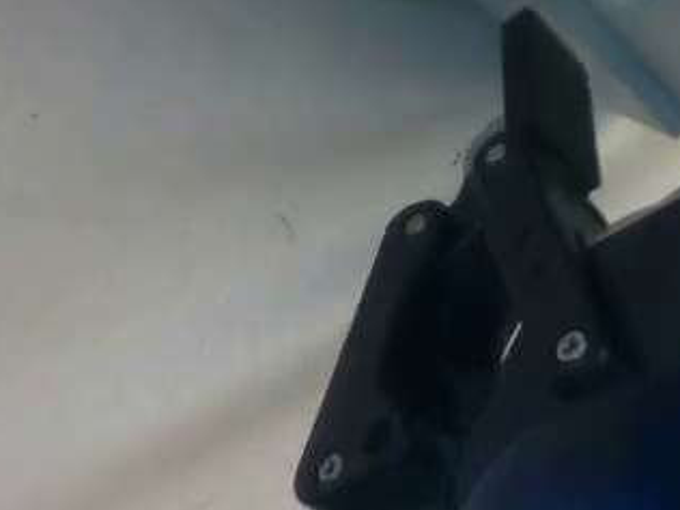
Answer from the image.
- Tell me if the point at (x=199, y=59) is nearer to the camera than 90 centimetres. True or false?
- true
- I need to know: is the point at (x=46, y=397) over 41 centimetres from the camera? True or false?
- true
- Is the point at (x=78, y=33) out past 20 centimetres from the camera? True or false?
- true
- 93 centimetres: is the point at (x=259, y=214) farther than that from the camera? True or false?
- false
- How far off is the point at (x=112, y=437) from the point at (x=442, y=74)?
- Somewhere around 19.7 centimetres.
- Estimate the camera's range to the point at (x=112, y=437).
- Close to 53.9 centimetres.
